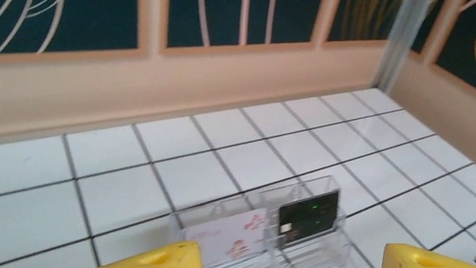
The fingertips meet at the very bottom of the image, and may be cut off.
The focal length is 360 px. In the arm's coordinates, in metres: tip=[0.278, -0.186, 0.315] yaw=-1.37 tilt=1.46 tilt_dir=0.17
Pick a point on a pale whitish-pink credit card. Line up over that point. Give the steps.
Pale whitish-pink credit card: at (230, 238)
Where the gripper would land: below the image
Error right in the image ≈ -0.007 m
Error up in the image ≈ 0.190 m
Image right, in the arm's axes = (cos(yaw), sin(yaw)) = (cos(-1.37), sin(-1.37)) = (0.199, -0.980)
Image up, in the arm's axes = (-sin(yaw), cos(yaw)) = (0.980, 0.199)
Move = error right · image right + error up · image up = -0.007 · (0.199, -0.980) + 0.190 · (0.980, 0.199) = (0.185, 0.045) m
New position = tip + move = (0.278, -0.186) + (0.185, 0.045) = (0.463, -0.141) m
Length of the move = √(0.185² + 0.045²) = 0.190 m
Lined up already (within 0.02 m)? 0.190 ≥ 0.02, so no
